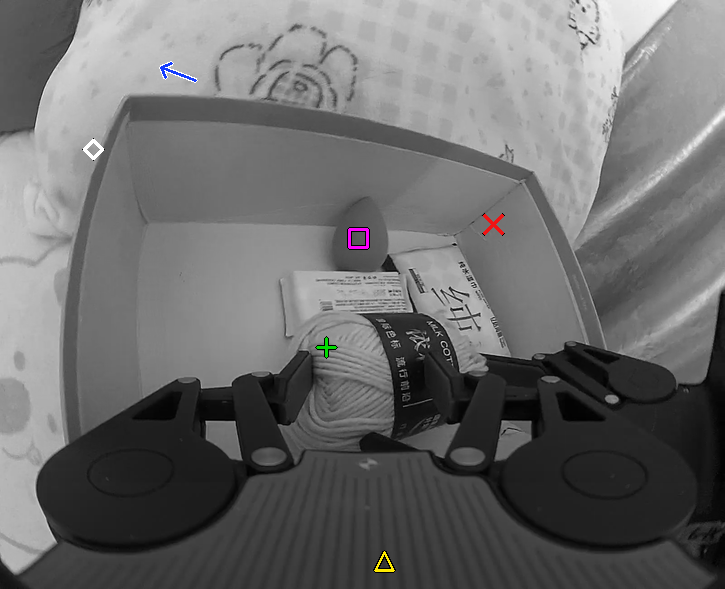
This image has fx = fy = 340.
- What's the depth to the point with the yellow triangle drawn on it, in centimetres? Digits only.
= 3.6
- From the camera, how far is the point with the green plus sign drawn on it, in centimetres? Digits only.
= 14.4
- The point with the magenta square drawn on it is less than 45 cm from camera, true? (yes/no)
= yes
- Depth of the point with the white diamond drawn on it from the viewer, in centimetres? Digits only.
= 14.2
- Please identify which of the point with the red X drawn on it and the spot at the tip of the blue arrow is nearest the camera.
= spot at the tip of the blue arrow
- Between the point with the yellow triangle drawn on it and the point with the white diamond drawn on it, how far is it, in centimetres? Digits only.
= 22.9
